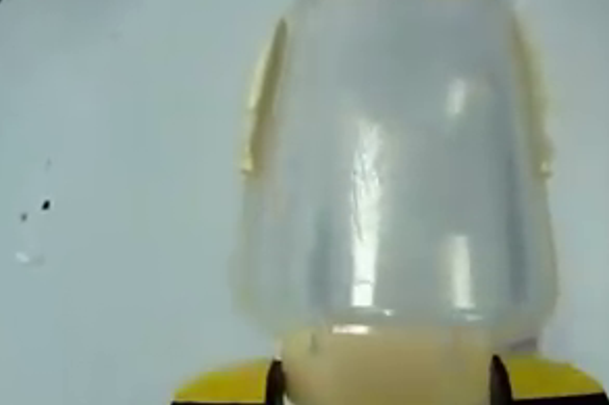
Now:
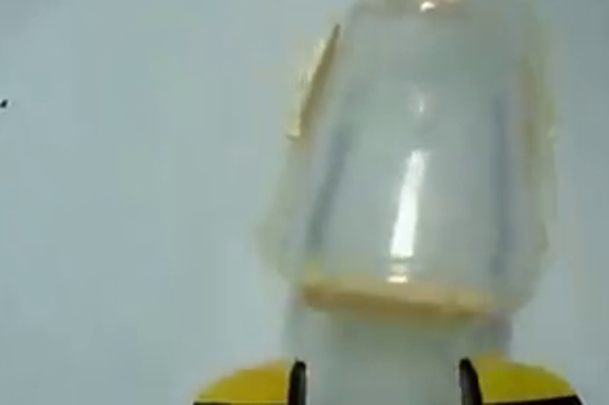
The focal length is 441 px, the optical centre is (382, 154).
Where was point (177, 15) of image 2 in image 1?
[220, 61]
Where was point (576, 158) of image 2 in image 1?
out of view
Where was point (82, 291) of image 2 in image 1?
out of view
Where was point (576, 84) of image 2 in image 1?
out of view
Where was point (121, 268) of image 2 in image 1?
hidden
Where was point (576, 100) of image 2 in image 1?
out of view
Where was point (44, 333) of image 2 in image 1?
out of view
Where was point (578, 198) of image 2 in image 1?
out of view
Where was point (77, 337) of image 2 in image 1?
out of view
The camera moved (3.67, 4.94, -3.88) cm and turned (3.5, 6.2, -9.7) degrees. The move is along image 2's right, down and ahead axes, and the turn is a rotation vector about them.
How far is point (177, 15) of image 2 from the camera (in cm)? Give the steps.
Same point in image 1: (220, 61)
Lens distortion: too large to triangulate
Estimated depth ≈ 36.7 cm
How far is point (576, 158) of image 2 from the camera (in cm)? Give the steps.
Same point in image 1: out of view, so can't triangulate
Estimated depth ≈ 27.1 cm
